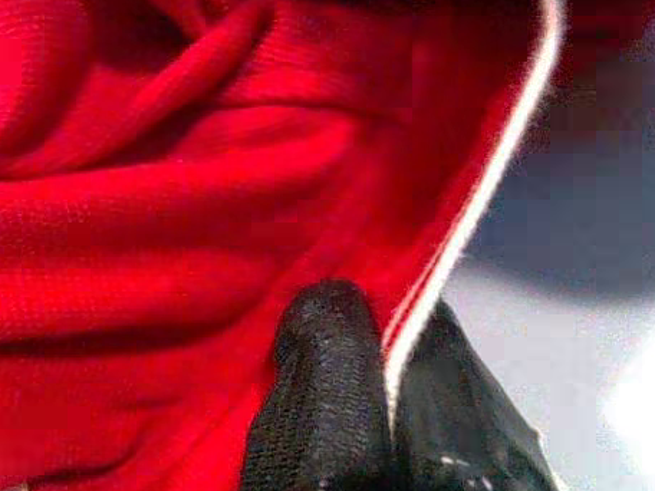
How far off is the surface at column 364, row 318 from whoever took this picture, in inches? 2.9 inches
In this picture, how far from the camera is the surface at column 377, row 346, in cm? 7.1 centimeters
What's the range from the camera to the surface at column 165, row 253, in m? 0.092 meters
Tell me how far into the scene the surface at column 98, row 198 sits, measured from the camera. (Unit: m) 0.084 meters
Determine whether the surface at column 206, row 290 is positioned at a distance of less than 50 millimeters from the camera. nope
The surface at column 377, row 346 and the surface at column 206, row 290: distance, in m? 0.036 meters
